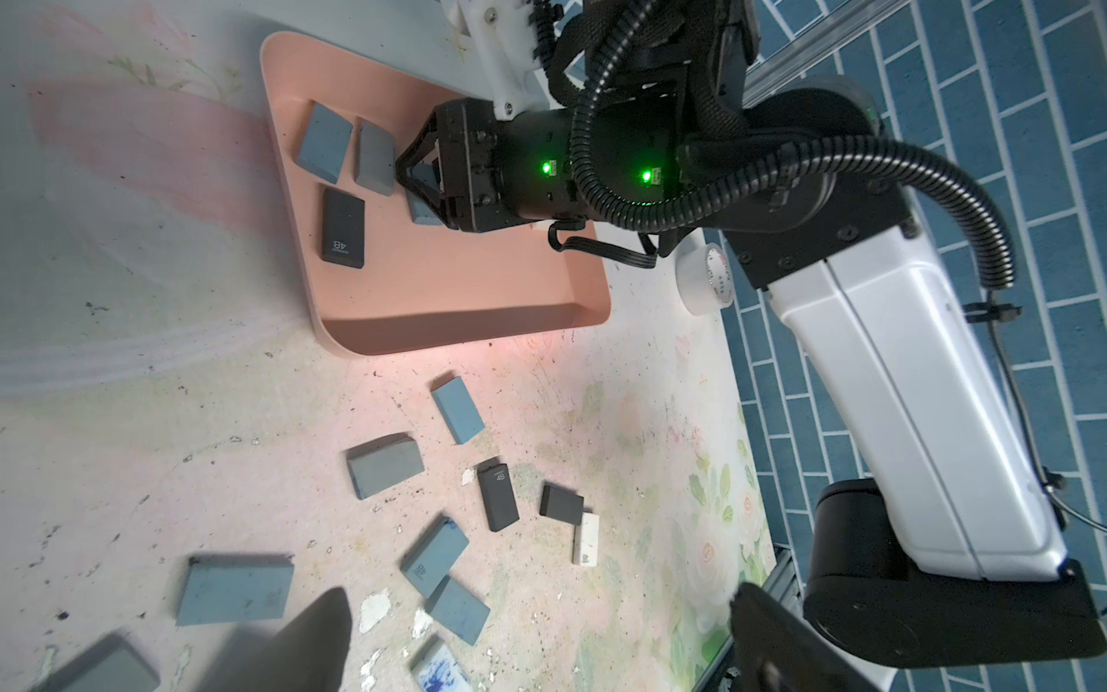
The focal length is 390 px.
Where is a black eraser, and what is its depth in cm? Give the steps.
Pixel: (343, 207)
Endpoints: (342, 264), (345, 193)
Apparent span = sqrt((345 - 342)^2 + (264 - 193)^2) = 71 px
True span ≈ 4.9 cm
Distance from the camera = focal length * true span / apparent span = 390 * 4.9 / 71 = 26.9 cm
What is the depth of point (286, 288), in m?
0.240
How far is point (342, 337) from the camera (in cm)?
25.7
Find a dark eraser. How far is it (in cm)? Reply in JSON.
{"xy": [563, 506], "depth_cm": 35.4}
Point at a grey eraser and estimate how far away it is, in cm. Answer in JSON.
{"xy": [382, 467], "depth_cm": 25.4}
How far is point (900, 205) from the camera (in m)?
0.146
